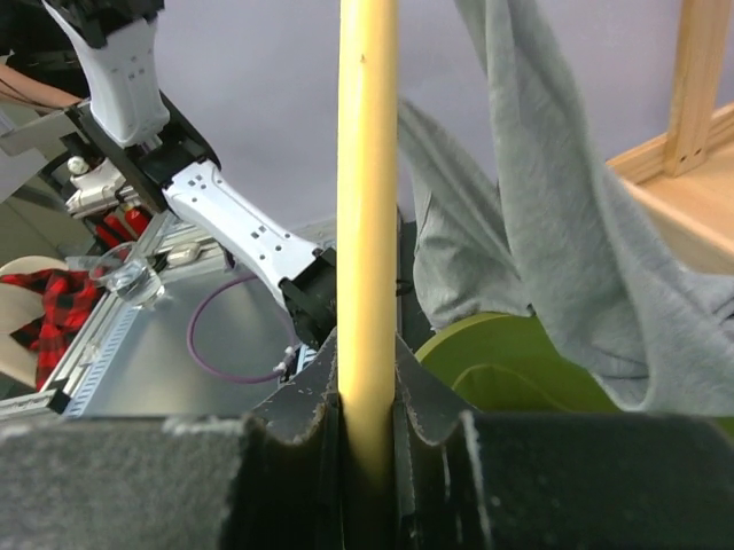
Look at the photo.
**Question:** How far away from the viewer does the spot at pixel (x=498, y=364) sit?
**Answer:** It's roughly 319 mm from the lens.

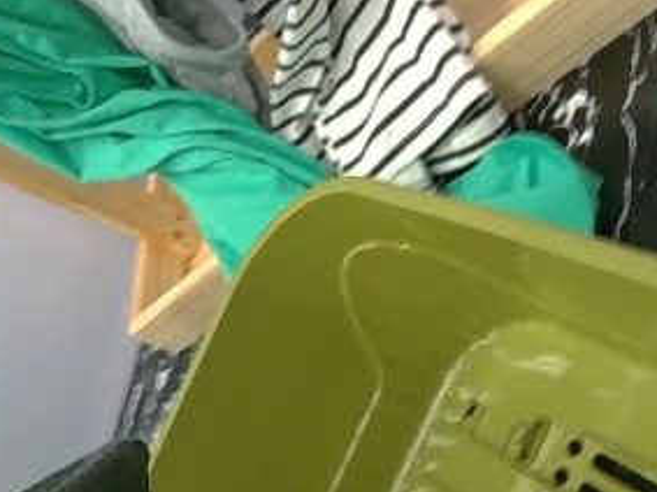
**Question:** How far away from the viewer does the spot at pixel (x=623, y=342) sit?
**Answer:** It's roughly 397 mm from the lens.

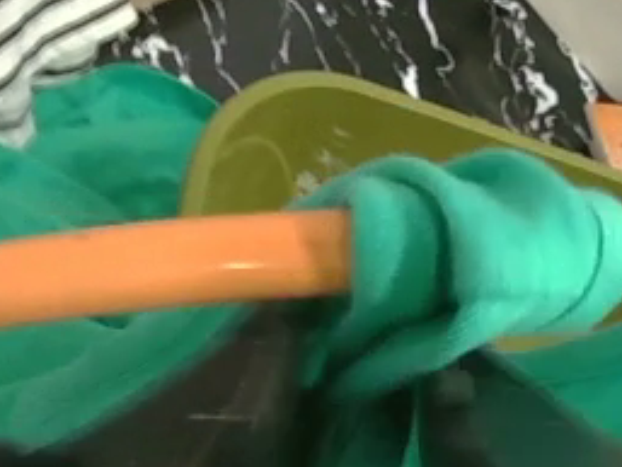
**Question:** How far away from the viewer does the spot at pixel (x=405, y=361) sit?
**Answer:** It's roughly 106 mm from the lens.

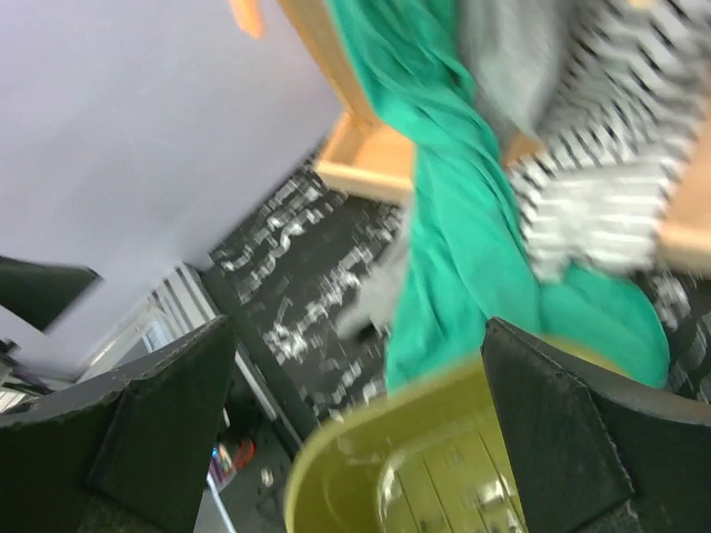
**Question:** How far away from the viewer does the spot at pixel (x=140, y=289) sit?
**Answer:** It's roughly 731 mm from the lens.

